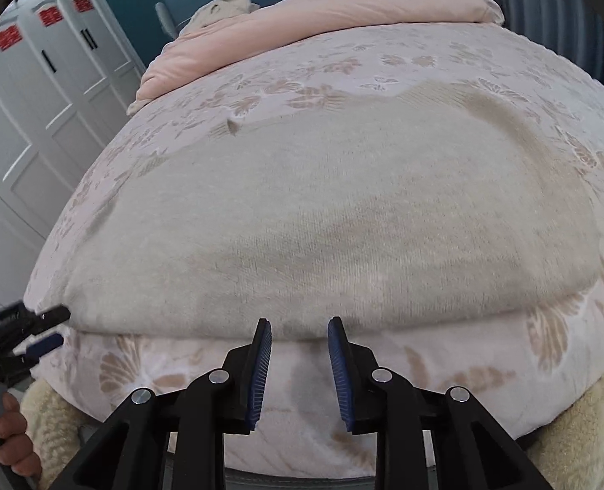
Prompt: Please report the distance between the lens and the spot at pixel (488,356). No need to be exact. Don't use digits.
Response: One hundred twelve millimetres.

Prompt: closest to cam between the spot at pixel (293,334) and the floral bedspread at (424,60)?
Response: The spot at pixel (293,334).

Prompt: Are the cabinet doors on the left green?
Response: No, they're white.

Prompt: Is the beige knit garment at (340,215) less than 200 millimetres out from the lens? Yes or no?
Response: Yes.

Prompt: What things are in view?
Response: A beige knit garment, a floral bedspread, pink bedding, white cabinet doors, black grippers and part of a hand.

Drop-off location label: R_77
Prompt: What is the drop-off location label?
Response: R_77

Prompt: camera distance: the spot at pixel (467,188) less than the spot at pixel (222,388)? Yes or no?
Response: No.

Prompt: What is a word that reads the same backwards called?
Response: It is called a palindrome.

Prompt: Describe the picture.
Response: A beige knit item lies spread out on a floral-covered bed, with black gripper jaws in the foreground and white cabinet doors to the left.

